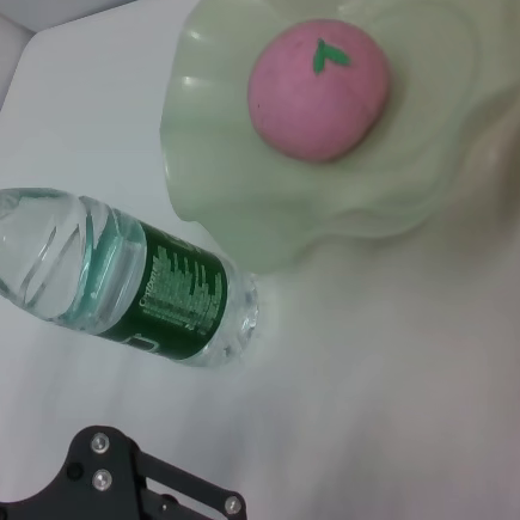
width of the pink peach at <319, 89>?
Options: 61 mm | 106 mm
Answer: 61 mm
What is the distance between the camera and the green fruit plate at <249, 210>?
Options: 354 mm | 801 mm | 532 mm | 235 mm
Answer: 354 mm
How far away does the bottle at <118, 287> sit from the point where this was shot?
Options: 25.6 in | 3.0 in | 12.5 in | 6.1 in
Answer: 12.5 in
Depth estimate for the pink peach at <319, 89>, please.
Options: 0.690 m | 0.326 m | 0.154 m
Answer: 0.326 m
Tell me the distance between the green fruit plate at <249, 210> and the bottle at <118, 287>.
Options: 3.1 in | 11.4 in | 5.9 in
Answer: 3.1 in
